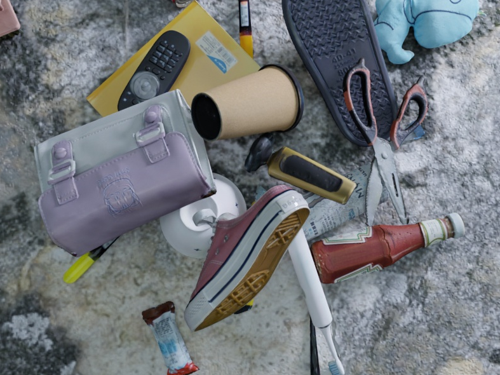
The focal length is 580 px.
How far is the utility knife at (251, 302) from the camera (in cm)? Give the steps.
Edges: (264, 189), (243, 313)
Actual span parallel to the image plane ≈ 16.9 cm
Apparent span = √((264 − 243)² + (313 − 189)²) = 126 px
Distance = focal length × actual span / apparent span = 580 × 16.9 / 126 = 77.8 cm
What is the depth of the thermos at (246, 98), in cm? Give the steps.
Edges: (191, 110), (302, 94)
Actual span parallel to the image plane ≈ 14.3 cm
Apparent span = √((302 − 191)² + (110 − 94)²) = 112 px
Distance = focal length × actual span / apparent span = 580 × 14.3 / 112 = 74.1 cm
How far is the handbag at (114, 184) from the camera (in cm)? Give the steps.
Edges: (39, 209), (202, 139)
Actual span parallel to the image plane ≈ 22.0 cm
Apparent span = √((202 − 39)² + (209 − 139)²) = 177 px
Distance = focal length × actual span / apparent span = 580 × 22.0 / 177 = 72.1 cm
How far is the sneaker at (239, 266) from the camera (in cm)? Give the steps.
Edges: (283, 185), (193, 330)
Actual span parallel to the image plane ≈ 20.9 cm
Apparent span = √((283 − 193)² + (330 − 185)²) = 171 px
Distance = focal length × actual span / apparent span = 580 × 20.9 / 171 = 70.9 cm
